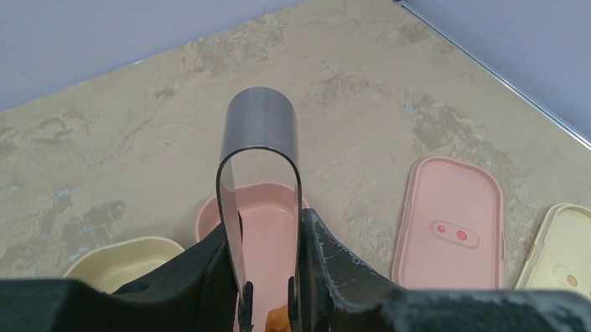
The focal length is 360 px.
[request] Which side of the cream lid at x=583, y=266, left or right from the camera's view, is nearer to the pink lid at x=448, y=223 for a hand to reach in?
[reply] Left
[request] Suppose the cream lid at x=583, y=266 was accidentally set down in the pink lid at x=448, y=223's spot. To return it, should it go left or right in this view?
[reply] Right
